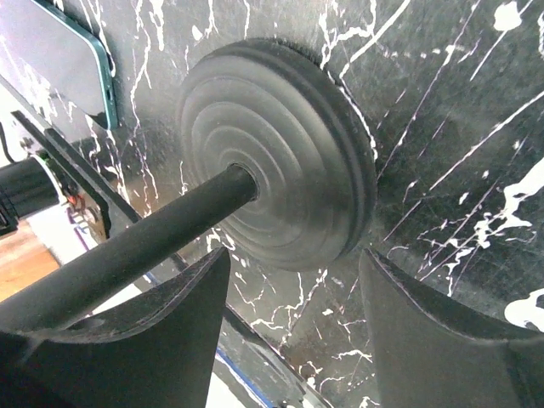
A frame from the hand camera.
- the surface at (127, 321) camera distance: 8 cm
- the table at (532, 102)/the phone stand at (277, 153) farther from lens: The phone stand
- the surface at (248, 78) camera depth: 15 cm
- the surface at (349, 111) z-depth: 14 cm
- deeper object, the surface at (289, 179) vs the surface at (504, 293): The surface at (289, 179)
